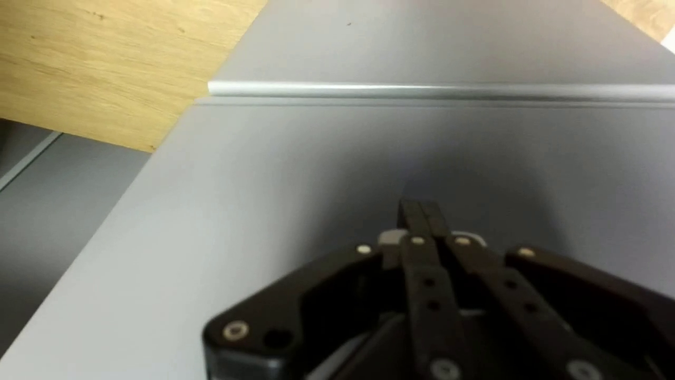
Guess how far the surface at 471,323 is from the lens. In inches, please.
3.6in
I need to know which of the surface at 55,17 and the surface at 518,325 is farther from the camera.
The surface at 55,17
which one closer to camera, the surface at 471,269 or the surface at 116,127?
The surface at 471,269
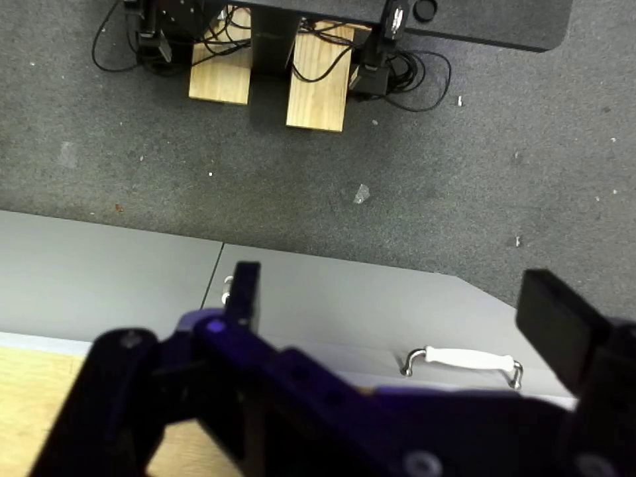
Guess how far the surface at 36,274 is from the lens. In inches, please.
26.9in
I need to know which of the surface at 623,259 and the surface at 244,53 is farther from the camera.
The surface at 623,259
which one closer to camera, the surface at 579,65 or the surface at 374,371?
The surface at 374,371
